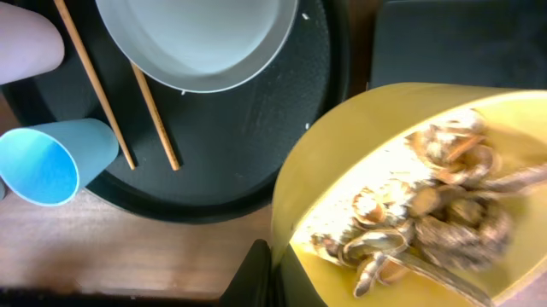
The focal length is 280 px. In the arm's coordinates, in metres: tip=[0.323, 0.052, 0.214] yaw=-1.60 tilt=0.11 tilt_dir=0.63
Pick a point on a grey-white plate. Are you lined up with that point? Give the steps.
Grey-white plate: pixel (202, 43)
Spot straight below the gripper: (285, 117)
Error right in the image ≈ -0.086 m
Error up in the image ≈ 0.075 m
Image right, in the arm's axes = (cos(yaw), sin(yaw)) = (cos(-1.60), sin(-1.60)) = (-0.029, -1.000)
Image up, in the arm's axes = (-sin(yaw), cos(yaw)) = (1.000, -0.029)
Move = error right × image right + error up × image up = -0.086 × (-0.029, -1.000) + 0.075 × (1.000, -0.029) = (0.077, 0.084) m
Target = tip + move = (0.323, 0.052) + (0.077, 0.084) = (0.400, 0.136) m
Distance to move = √(0.077² + 0.084²) = 0.114 m
Lined up (within 0.02 m)? 0.114 ≥ 0.02, so no
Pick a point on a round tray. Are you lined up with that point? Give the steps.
Round tray: pixel (236, 128)
Spot straight below the gripper: (285, 117)
Error right in the image ≈ -0.055 m
Error up in the image ≈ -0.014 m
Image right, in the arm's axes = (cos(yaw), sin(yaw)) = (cos(-1.60), sin(-1.60)) = (-0.029, -1.000)
Image up, in the arm's axes = (-sin(yaw), cos(yaw)) = (1.000, -0.029)
Move = error right × image right + error up × image up = -0.055 × (-0.029, -1.000) + (-0.014) × (1.000, -0.029) = (-0.012, 0.055) m
Target = tip + move = (0.323, 0.052) + (-0.012, 0.055) = (0.311, 0.107) m
Distance to move = √((-0.012)² + 0.055²) = 0.056 m
Lined up (within 0.02 m)? 0.056 ≥ 0.02, so no
